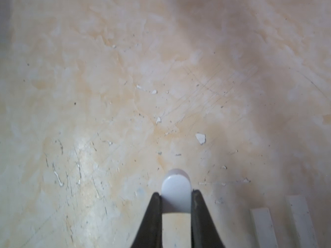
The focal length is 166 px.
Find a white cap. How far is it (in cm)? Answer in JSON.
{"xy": [176, 181], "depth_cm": 9.0}
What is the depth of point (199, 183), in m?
0.18
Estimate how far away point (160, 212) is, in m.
0.08
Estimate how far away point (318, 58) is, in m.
0.24
